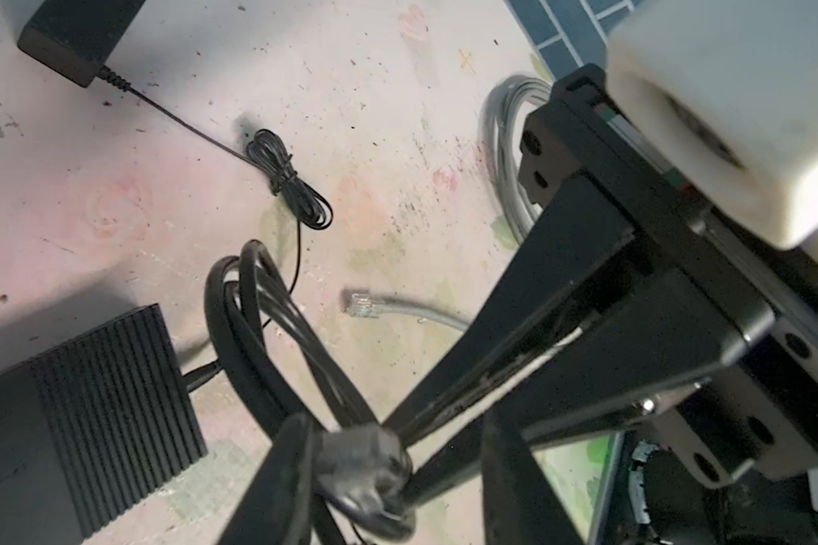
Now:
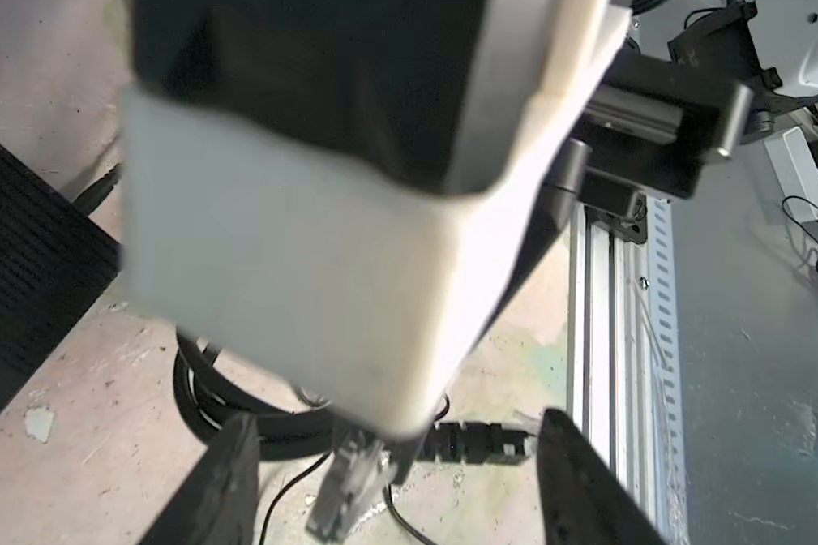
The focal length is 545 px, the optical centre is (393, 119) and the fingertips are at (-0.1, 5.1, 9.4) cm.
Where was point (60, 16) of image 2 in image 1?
[231, 208]
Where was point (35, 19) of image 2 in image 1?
[214, 205]
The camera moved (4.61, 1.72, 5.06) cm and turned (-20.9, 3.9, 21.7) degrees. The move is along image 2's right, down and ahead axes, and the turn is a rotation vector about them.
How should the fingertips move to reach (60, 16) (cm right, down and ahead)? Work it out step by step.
In image 1: (231, 208)
Lens distortion: small
Corrected for the turn = (231, 208) rotated by (20.9, -3.9, -21.7) degrees = (200, 73)
Shift in x = 200 - 60 = 140 px
Pixels from centre = 200 - 393 = -193 px
Depth = (focal length · move right - pixels from centre · move ahead) / shift = (545 · 4.61 - (-193) · 5.06) / 140 = (2512.45 - (-976.58)) / 140 = 3489.03 / 140 = 24.9 cm
Right of the camera ≈ -15.2 cm
Down from the camera ≈ -4.4 cm
Offset = (right, down, depth) - fingertips = (-15.2, -4.4, 24.9) - (-0.1, 5.1, 9.4) = (-15.1, -9.5, 15.5) cm
Between the fingers? no
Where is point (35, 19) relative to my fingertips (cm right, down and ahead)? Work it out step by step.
In image 1: (214, 205)
Lens distortion: small
Corrected for the turn = (214, 205) rotated by (20.9, -3.9, -21.7) degrees = (183, 77)
Shift in x = 183 - 35 = 148 px
Pixels from centre = 183 - 393 = -210 px
Depth = (focal length · move right - pixels from centre · move ahead) / shift = (545 · 4.61 - (-210) · 5.06) / 148 = (2512.45 - (-1062.6)) / 148 = 3575.05 / 148 = 24.2 cm
Right of the camera ≈ -15.9 cm
Down from the camera ≈ -4.2 cm
Offset = (right, down, depth) - fingertips = (-15.9, -4.2, 24.2) - (-0.1, 5.1, 9.4) = (-15.8, -9.3, 14.8) cm
Between the fingers? no
